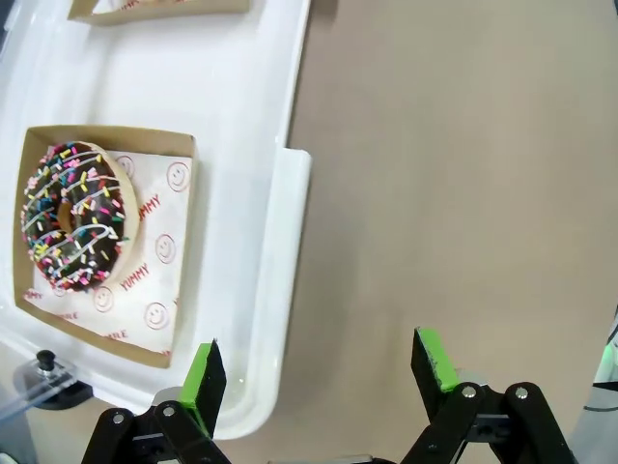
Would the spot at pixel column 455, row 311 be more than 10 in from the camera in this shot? nope
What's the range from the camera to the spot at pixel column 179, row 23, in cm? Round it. about 19 cm
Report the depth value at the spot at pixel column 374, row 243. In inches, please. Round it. about 8 in
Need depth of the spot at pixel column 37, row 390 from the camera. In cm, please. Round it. about 16 cm
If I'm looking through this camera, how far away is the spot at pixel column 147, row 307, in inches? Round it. about 8 in
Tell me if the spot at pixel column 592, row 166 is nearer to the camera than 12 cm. nope
